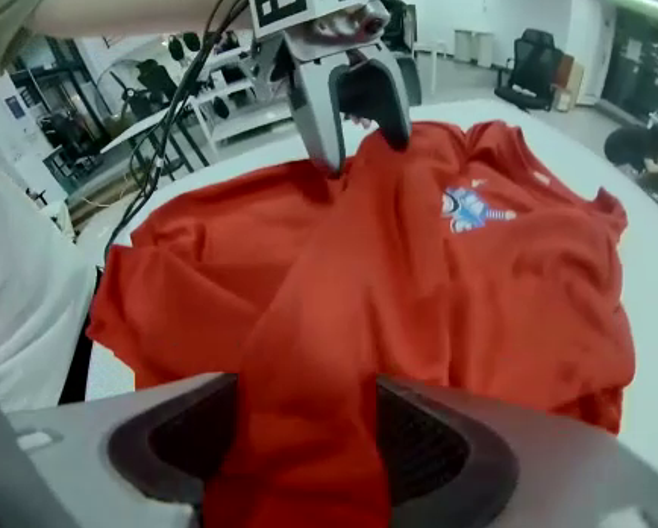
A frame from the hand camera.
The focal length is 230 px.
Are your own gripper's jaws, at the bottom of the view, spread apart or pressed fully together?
Your gripper's jaws are spread apart, with red fabric visible between them.
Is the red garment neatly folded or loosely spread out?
It is loosely spread out on the table, with some wrinkles and part of it lifted.
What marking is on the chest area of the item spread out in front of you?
A small blue and white graphic
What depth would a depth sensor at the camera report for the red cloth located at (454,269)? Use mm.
158
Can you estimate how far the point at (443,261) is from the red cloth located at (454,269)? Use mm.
10
